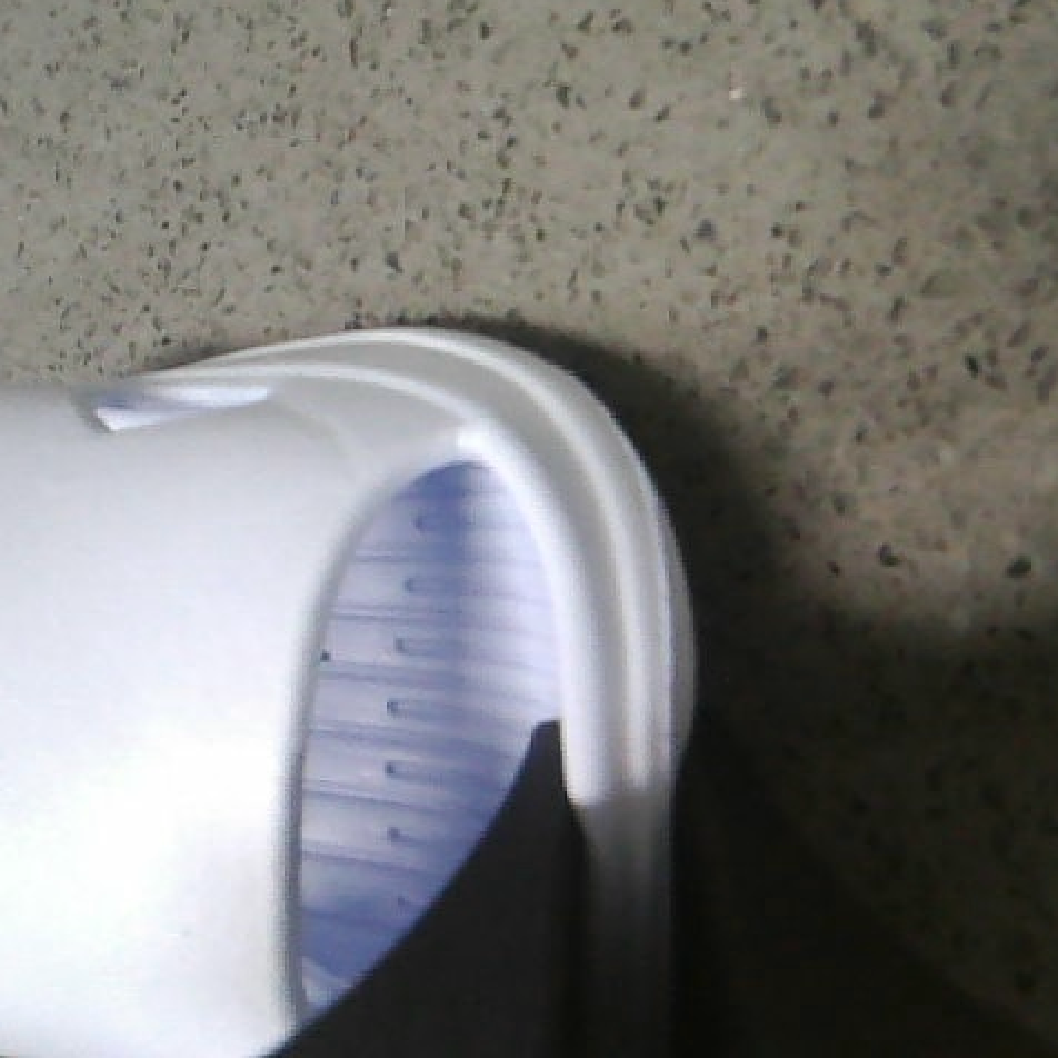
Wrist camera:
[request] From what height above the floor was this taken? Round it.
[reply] 12 cm
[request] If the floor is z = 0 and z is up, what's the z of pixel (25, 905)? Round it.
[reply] 5 cm
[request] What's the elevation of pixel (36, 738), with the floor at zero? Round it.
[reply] 5 cm
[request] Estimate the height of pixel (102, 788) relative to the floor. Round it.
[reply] 5 cm
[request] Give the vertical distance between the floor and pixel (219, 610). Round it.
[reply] 4 cm
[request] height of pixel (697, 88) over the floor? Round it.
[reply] 0 cm
